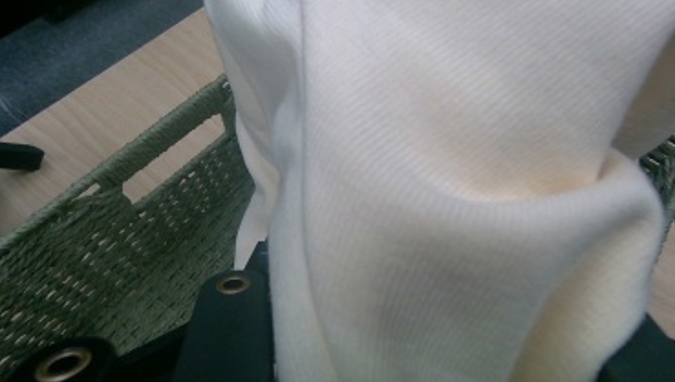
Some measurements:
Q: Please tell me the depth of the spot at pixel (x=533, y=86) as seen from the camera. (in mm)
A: 49
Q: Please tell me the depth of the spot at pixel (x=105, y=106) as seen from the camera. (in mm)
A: 394
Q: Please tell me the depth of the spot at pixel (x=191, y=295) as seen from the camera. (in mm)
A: 298
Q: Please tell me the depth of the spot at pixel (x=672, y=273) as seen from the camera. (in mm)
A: 301
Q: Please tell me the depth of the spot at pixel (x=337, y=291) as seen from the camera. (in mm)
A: 58
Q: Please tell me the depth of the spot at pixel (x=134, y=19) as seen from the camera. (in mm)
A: 1302
